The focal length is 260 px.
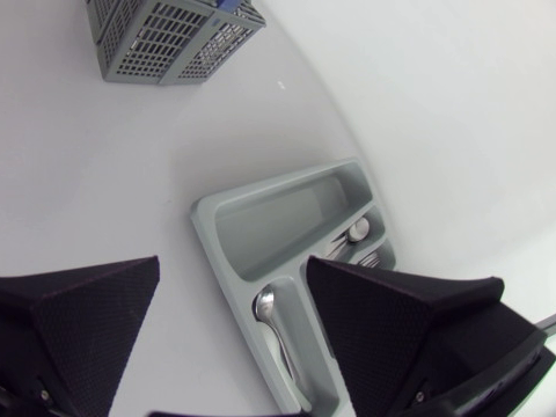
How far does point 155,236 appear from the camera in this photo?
19.9 centimetres

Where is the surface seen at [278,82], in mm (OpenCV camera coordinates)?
(7, -247, 481)

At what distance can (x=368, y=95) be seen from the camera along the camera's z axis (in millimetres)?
659

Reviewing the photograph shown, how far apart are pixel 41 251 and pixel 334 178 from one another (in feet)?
1.48

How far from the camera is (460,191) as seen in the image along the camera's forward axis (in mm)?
601

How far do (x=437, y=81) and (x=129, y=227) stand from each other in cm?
73.9

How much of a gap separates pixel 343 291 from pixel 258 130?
1.047 feet

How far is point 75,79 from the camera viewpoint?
0.17 m

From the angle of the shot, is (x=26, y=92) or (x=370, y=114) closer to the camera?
(x=26, y=92)

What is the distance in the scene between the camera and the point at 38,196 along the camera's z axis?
13.1cm

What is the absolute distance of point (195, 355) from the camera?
0.616ft

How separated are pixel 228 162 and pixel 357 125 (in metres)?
0.53

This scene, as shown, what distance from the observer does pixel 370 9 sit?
1.821 ft

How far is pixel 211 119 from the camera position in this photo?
298 millimetres

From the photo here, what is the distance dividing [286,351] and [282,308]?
0.05m

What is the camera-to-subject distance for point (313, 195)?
0.41 metres

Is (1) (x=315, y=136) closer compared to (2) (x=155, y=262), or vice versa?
(2) (x=155, y=262)

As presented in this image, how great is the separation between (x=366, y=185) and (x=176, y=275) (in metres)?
0.37

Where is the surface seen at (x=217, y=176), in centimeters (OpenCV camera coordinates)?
(-6.4, -3.4, 27.4)

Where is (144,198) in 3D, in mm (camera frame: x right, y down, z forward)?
(-112, -8, 201)

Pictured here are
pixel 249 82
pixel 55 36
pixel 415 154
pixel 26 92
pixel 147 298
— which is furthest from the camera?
pixel 415 154

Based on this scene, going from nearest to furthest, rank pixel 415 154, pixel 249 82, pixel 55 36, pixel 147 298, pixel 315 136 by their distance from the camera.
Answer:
pixel 147 298
pixel 55 36
pixel 249 82
pixel 315 136
pixel 415 154

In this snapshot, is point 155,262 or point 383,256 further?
point 383,256
